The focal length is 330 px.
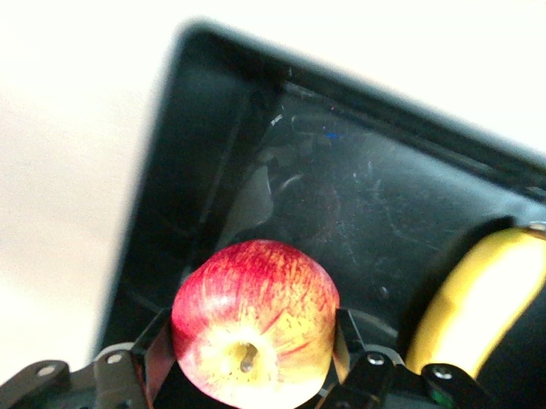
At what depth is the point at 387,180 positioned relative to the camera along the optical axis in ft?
0.751

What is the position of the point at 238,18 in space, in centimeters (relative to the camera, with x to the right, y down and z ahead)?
(-2.5, -12.8, 22.2)

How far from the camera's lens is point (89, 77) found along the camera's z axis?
0.255 m

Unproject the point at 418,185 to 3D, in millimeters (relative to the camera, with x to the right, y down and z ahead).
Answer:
(98, -16, 226)

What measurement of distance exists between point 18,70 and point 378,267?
32.6cm

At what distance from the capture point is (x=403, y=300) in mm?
249

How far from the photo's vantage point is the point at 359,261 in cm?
24.8

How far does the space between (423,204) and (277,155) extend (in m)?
0.108

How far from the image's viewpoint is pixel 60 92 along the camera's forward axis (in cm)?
26.4

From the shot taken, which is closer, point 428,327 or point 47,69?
point 428,327

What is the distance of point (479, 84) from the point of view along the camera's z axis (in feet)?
0.666

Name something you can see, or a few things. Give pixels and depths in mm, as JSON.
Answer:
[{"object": "box floor", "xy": [358, 195], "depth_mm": 236}, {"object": "red-and-yellow apple", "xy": [254, 328], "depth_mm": 120}, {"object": "banana", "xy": [478, 319], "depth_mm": 202}]

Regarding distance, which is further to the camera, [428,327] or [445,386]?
[428,327]

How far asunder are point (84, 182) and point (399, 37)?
0.267m

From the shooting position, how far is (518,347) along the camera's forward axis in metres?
0.241

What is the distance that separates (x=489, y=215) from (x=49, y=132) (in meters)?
0.346

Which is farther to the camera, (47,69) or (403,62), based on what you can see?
(47,69)

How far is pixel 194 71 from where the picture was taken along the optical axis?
0.159 m
